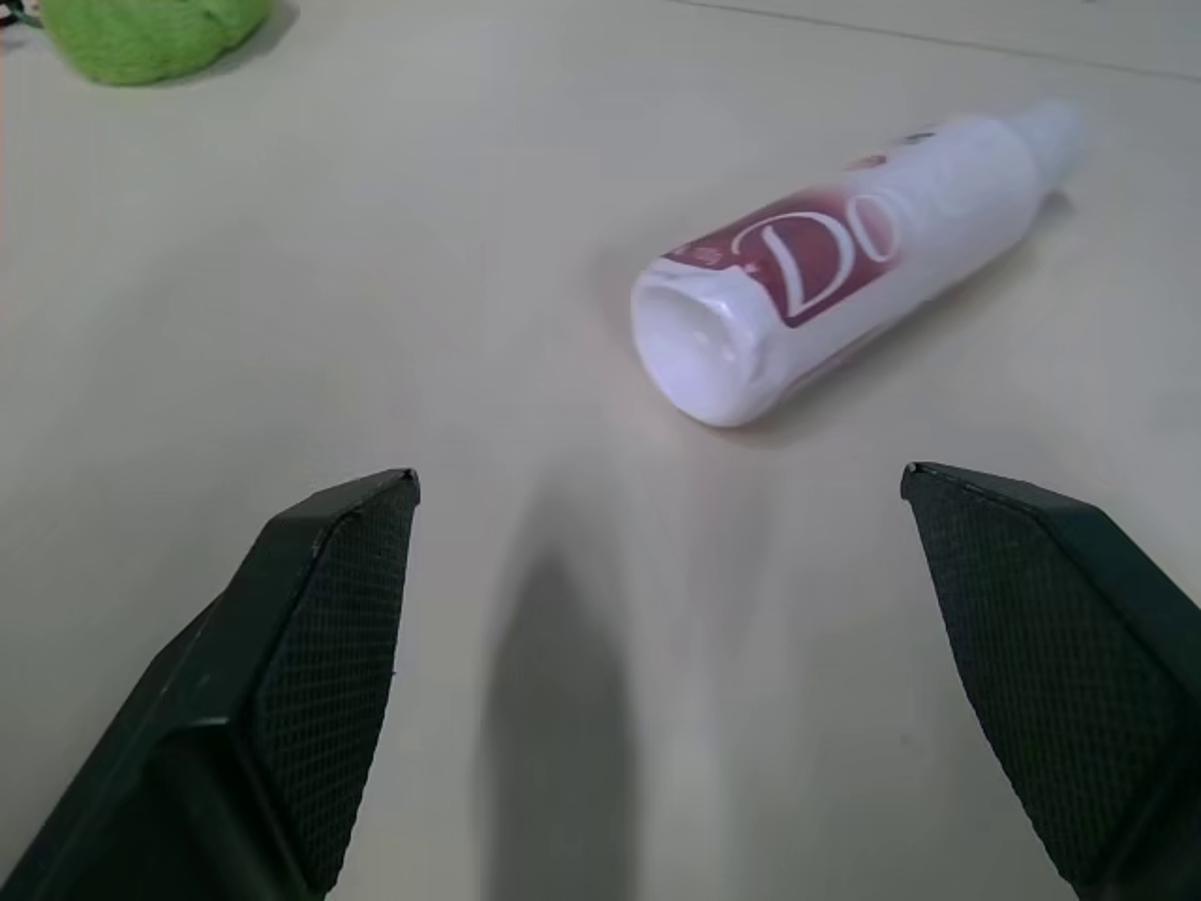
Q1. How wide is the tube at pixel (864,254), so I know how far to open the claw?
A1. 3.1cm.

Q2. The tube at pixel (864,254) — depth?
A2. 14.2cm.

